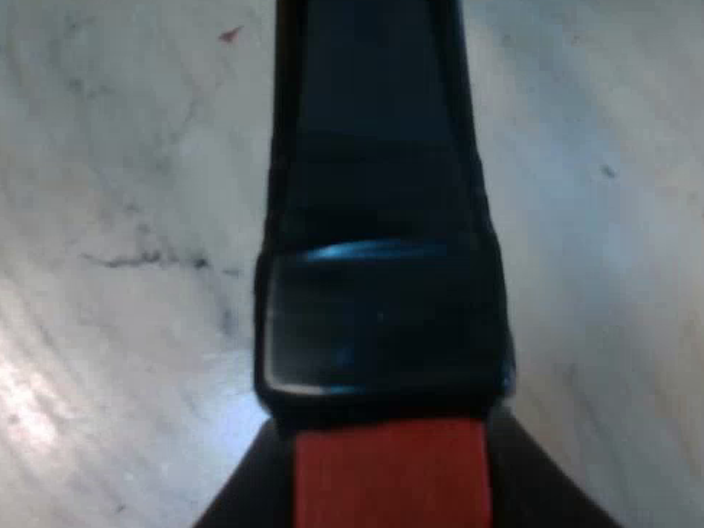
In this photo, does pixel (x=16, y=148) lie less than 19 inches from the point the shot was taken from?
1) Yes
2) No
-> 1) Yes
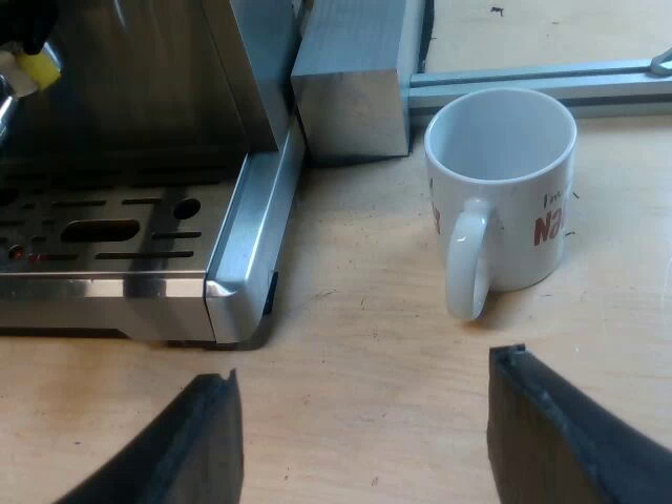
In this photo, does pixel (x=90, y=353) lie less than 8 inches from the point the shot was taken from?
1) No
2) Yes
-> 1) No
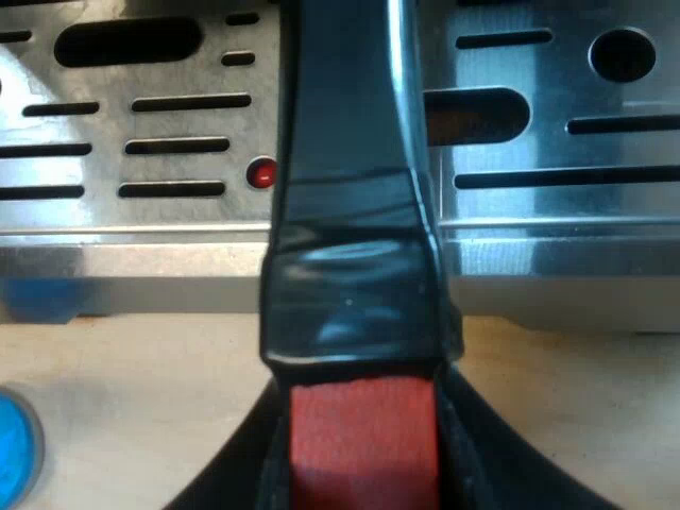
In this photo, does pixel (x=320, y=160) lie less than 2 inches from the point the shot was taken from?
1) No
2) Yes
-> 1) No
